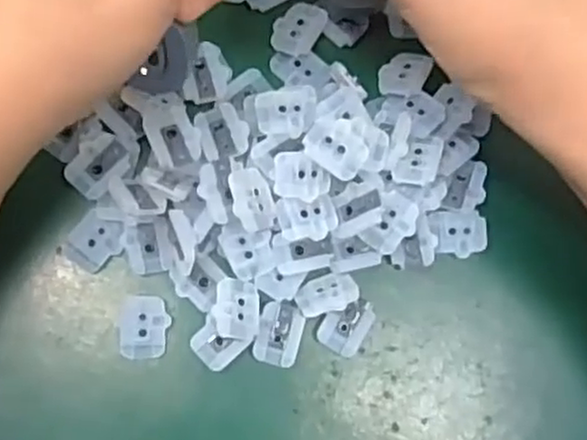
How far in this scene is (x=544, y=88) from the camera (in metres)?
0.18

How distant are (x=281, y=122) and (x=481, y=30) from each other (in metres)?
0.09

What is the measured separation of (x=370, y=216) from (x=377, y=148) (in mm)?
24

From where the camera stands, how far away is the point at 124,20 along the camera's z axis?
0.18m

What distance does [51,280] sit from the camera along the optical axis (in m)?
0.25

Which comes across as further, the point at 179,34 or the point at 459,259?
the point at 459,259

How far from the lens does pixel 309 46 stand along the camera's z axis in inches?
10.46

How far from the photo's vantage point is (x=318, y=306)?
0.818ft

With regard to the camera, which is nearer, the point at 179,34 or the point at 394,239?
the point at 179,34

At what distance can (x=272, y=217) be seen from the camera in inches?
9.69

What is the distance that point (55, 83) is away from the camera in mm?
187

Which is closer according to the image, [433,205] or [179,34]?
[179,34]

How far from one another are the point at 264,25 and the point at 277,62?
0.051ft

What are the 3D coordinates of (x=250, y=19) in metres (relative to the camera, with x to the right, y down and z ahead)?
(-0.016, -0.076, 0.268)

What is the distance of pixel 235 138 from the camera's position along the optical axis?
0.811 ft

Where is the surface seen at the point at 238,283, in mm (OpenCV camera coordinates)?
(-19, 22, 251)

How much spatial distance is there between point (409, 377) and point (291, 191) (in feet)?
0.26

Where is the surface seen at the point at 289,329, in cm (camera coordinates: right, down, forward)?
(-0.2, 3.9, 25.4)

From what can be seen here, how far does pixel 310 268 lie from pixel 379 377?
47 millimetres

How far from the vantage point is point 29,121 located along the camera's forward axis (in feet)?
0.62
